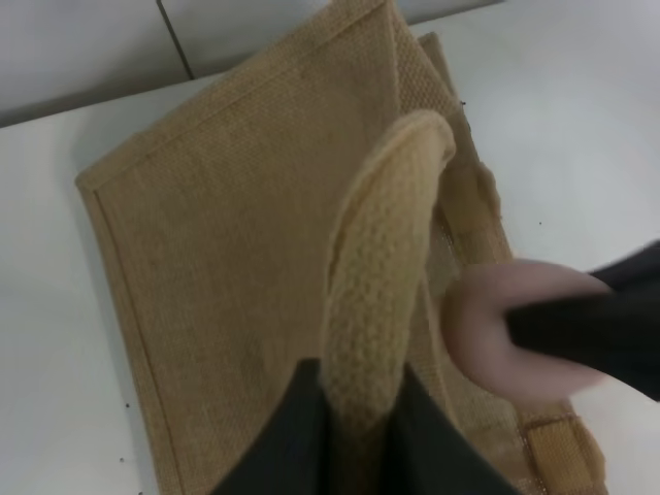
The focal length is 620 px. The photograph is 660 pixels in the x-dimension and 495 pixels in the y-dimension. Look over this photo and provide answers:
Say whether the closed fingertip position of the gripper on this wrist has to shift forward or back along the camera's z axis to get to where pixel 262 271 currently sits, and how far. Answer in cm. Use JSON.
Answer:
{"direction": "forward", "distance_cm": 26.4}

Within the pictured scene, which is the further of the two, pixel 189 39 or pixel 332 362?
pixel 189 39

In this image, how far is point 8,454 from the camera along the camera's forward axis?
428 millimetres

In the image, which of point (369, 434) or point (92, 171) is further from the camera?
point (92, 171)

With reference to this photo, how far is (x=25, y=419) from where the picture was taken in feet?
1.416

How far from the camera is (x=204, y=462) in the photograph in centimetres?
40.3

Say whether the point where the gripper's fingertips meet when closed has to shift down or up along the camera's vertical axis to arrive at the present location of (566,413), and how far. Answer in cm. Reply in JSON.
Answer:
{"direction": "down", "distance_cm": 7.9}

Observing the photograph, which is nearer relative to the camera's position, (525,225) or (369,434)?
(369,434)

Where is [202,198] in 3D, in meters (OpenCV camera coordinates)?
(-0.085, -0.034, 0.398)

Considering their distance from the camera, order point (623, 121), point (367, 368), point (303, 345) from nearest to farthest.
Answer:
point (367, 368)
point (303, 345)
point (623, 121)

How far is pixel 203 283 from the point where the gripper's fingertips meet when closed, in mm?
293

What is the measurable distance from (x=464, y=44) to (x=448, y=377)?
248mm

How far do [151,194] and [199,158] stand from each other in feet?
0.152

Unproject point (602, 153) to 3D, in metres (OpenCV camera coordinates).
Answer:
(0.199, -0.073, 0.469)

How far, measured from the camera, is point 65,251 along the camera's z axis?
448 mm

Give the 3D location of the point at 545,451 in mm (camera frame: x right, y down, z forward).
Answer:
(137, 131, 414)

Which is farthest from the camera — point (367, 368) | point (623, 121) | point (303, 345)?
point (623, 121)

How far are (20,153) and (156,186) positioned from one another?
12.1 centimetres

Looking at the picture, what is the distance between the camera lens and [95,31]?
17.56 inches

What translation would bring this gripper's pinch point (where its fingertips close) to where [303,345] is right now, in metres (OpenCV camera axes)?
(-0.023, 0.027, 0.255)

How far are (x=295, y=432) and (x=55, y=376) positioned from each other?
0.397 m

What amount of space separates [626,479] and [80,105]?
19.33 inches

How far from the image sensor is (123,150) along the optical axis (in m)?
0.420

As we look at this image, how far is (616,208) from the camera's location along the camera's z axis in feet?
1.525

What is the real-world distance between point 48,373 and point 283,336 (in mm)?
176

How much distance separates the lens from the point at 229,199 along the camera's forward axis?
38.9cm

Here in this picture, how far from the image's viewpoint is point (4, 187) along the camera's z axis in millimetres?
452
